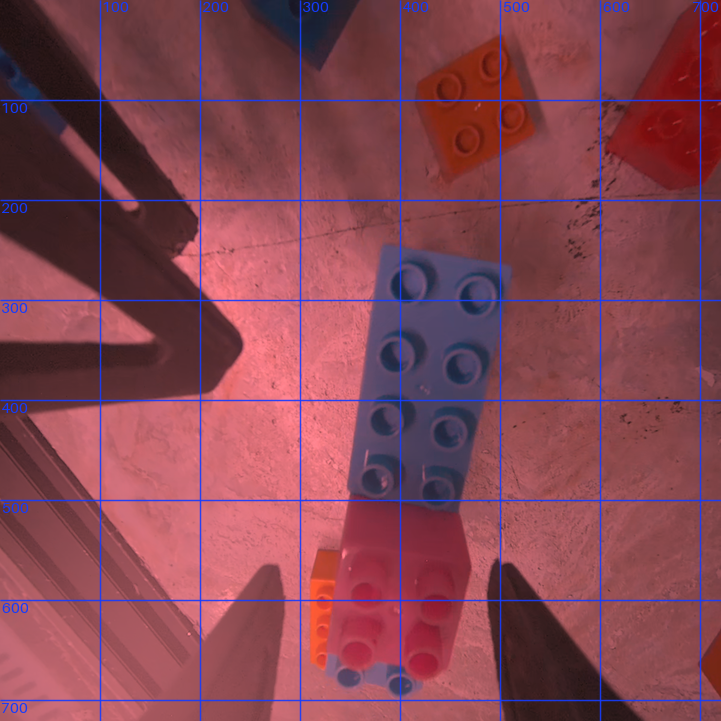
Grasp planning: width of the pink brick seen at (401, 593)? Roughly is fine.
About 31 mm
